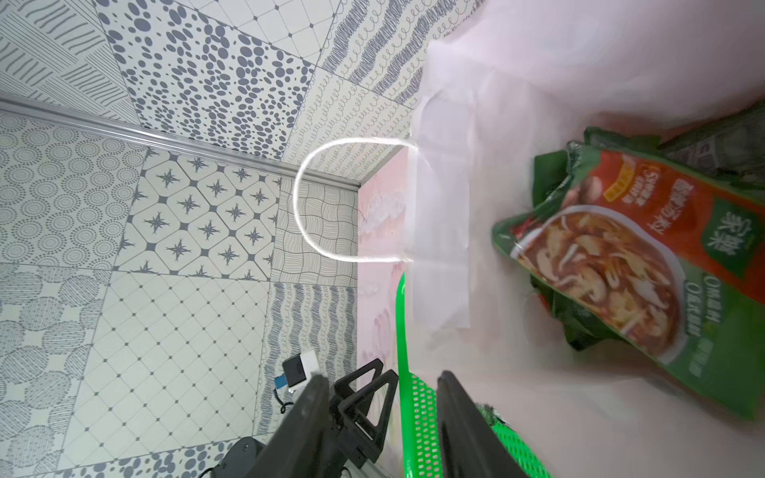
The distance separating the red-and-green packet near (620, 269) from the fingertips is 7.8 inches.
